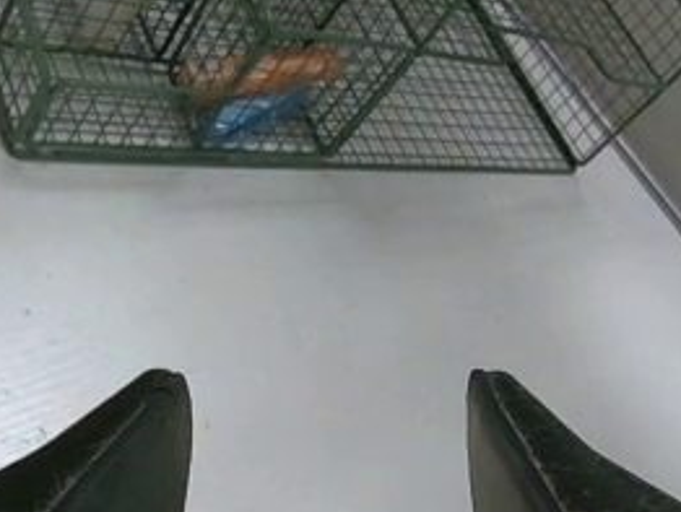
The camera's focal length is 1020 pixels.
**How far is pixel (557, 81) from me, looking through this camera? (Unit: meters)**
0.750

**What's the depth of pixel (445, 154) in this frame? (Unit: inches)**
24.4

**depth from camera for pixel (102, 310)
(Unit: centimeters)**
41.4

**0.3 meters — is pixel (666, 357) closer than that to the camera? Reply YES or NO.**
NO

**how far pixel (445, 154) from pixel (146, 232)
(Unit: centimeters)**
23.0

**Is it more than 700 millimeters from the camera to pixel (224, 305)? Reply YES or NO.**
NO

